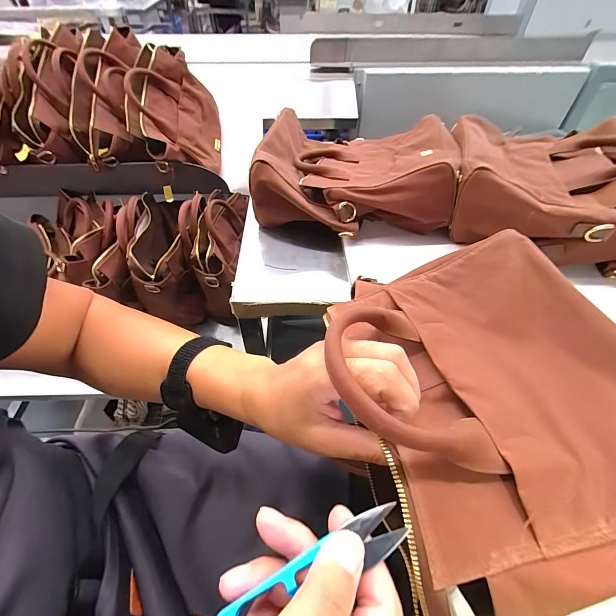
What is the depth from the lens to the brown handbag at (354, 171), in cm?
53.2
